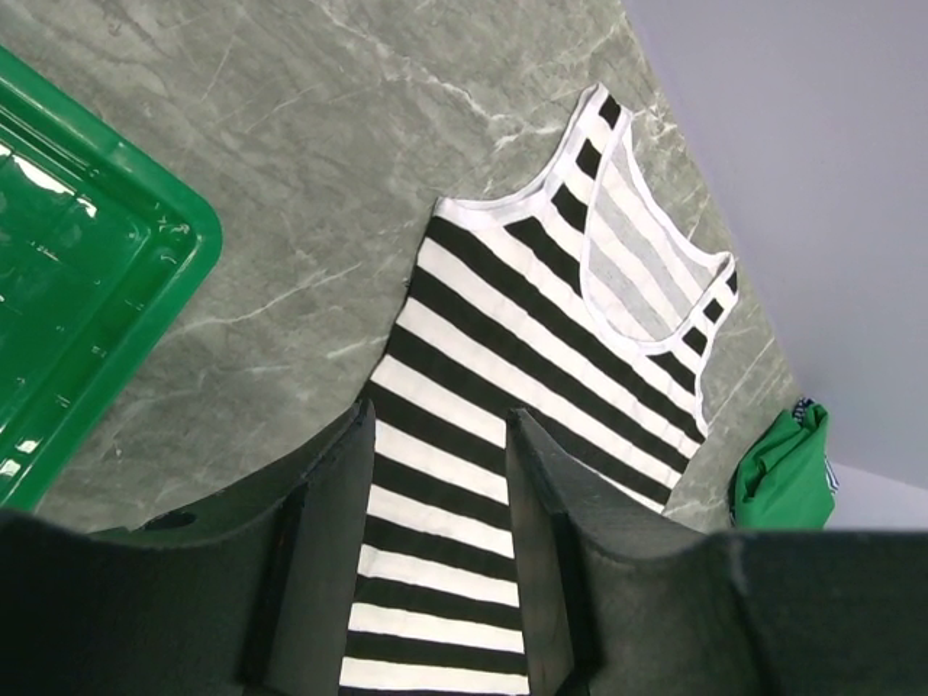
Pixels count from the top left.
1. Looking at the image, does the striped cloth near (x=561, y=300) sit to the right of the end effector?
Yes.
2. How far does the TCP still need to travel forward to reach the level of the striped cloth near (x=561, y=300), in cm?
23 cm.
